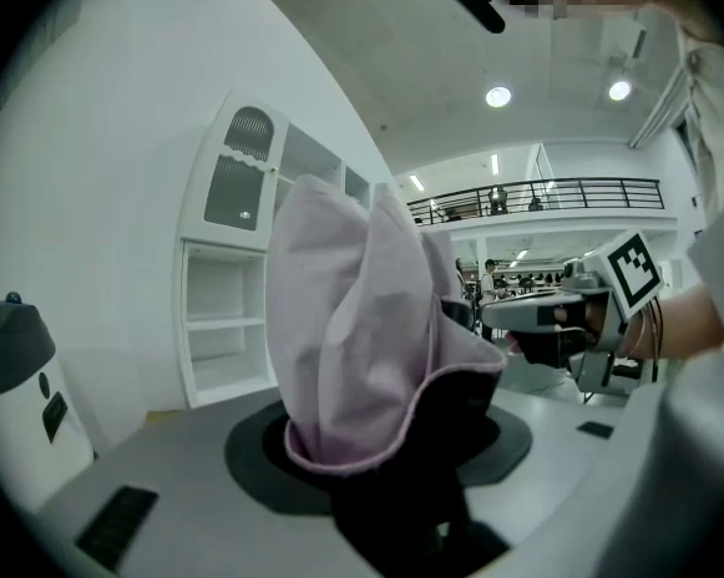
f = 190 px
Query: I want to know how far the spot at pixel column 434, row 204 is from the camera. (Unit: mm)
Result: approx. 4035 mm
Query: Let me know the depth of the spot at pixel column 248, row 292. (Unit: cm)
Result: approx. 72.5 cm
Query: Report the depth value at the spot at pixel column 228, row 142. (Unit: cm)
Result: approx. 47.5 cm
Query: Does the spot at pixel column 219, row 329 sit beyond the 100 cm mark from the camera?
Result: no
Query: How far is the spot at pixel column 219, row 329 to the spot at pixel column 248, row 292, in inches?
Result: approx. 8.1 in
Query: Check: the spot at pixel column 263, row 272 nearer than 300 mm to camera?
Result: no
